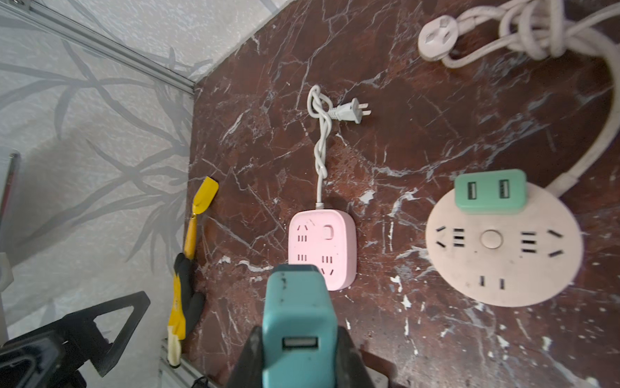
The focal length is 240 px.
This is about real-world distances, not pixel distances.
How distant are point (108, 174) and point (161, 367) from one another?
1.695 feet

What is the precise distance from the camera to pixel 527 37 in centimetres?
21.1

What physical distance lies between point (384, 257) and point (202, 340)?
1.542 ft

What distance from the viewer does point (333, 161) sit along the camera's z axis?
356mm

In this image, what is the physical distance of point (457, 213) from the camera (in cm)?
22.6

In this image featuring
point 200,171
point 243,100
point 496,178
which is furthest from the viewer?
point 200,171

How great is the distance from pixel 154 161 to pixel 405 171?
27.21 inches

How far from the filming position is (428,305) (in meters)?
0.256

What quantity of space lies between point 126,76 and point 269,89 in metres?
0.467

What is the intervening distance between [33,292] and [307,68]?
71.5 cm

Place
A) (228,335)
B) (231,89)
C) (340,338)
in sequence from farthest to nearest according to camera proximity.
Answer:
(231,89)
(228,335)
(340,338)

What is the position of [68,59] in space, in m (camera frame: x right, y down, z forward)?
(-0.582, -0.303, 0.545)

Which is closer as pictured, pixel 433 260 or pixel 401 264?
pixel 433 260

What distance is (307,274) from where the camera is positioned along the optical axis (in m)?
0.103

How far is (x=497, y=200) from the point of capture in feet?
0.571

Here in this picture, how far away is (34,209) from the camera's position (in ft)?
1.573

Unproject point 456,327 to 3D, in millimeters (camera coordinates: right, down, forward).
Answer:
(145, 124, 238)

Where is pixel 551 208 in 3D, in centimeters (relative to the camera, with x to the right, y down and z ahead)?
(18.2, 1.1, 19.0)

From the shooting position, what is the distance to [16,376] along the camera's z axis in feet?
0.410

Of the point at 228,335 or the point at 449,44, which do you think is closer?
the point at 449,44

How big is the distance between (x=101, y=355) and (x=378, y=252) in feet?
1.017

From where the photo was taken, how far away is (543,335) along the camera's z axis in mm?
203

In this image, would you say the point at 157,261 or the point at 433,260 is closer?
the point at 433,260
